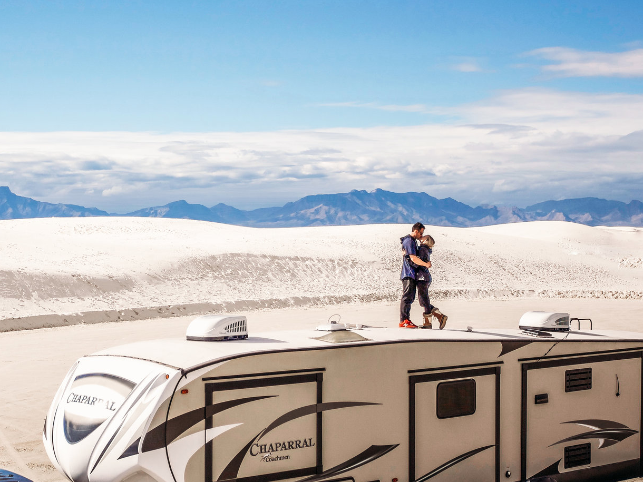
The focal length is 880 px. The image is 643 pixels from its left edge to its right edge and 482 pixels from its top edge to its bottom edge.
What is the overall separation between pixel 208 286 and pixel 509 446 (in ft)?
138

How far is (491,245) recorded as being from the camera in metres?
79.7

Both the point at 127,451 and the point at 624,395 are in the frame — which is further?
the point at 624,395

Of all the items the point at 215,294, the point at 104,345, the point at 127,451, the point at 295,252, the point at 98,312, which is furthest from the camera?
the point at 295,252

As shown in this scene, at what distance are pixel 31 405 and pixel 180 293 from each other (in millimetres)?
29795

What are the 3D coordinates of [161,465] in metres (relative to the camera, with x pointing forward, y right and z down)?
(9.28, -1.71, 2.41)

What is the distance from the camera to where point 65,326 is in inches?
1559

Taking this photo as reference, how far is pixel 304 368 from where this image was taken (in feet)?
34.2

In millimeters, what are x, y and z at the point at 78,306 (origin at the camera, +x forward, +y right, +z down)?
(44331, -12472, 3390)

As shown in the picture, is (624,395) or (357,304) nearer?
(624,395)

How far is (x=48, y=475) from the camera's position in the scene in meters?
15.3

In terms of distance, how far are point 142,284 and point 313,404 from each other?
41405 mm

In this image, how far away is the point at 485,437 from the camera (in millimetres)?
12149

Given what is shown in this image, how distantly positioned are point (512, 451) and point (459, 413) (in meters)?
1.17

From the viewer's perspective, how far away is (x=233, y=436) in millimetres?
9808

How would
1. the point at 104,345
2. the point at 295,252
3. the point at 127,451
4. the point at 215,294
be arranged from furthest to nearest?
the point at 295,252, the point at 215,294, the point at 104,345, the point at 127,451

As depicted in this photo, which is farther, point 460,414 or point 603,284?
point 603,284

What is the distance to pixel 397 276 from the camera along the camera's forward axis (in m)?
65.1

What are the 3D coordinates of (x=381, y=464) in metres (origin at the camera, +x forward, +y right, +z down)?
(11.06, 0.73, 2.79)

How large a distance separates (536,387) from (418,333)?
6.86ft

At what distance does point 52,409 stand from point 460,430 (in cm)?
533

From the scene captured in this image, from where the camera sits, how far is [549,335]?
13.3 meters

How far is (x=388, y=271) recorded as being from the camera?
2544 inches
